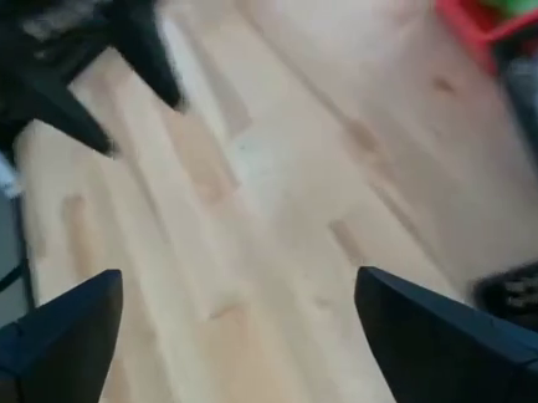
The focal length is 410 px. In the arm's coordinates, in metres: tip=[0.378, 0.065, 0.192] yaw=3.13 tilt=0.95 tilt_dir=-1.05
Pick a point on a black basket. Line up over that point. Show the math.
Black basket: pixel (508, 49)
Spot straight below the gripper: (406, 354)
Error right in the picture ≈ 0.094 m
Error up in the picture ≈ 0.161 m
Picture right, in the arm's axes = (cos(yaw), sin(yaw)) = (cos(3.13), sin(3.13)) = (-1.000, 0.012)
Picture up, in the arm's axes = (-sin(yaw), cos(yaw)) = (-0.012, -1.000)
Move = error right × picture right + error up × picture up = 0.094 × (-1.000, 0.012) + 0.161 × (-0.012, -1.000) = (-0.096, -0.160) m
New position = tip + move = (0.378, 0.065) + (-0.096, -0.160) = (0.282, -0.095) m
Distance to move = √((-0.096)² + (-0.160)²) = 0.187 m
Lined up already (within 0.02 m)? 0.187 ≥ 0.02, so no
